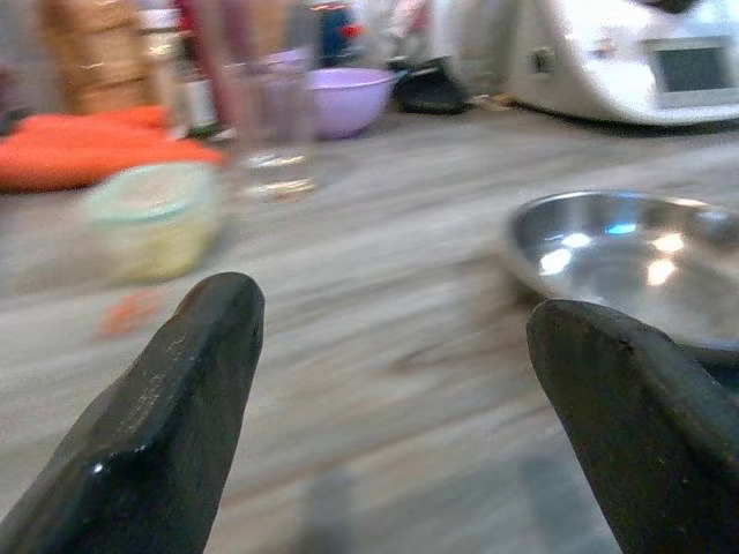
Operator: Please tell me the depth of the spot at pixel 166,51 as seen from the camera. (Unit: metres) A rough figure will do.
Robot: Roughly 0.51 m.
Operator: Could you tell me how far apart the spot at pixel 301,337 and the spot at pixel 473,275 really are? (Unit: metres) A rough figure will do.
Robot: It's about 0.10 m.
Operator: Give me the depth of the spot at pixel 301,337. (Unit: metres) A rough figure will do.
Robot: About 0.22 m.
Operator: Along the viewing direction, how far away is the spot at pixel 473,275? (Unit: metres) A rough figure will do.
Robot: Approximately 0.26 m.
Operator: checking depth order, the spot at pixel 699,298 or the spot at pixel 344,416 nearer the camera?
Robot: The spot at pixel 344,416, I think.
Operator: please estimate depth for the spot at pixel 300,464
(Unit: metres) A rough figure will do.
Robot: Depth: 0.16 m.
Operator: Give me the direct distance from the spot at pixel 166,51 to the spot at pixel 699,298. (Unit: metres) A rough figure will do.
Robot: About 0.55 m.
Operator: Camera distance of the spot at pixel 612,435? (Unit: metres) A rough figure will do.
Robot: Approximately 0.07 m.
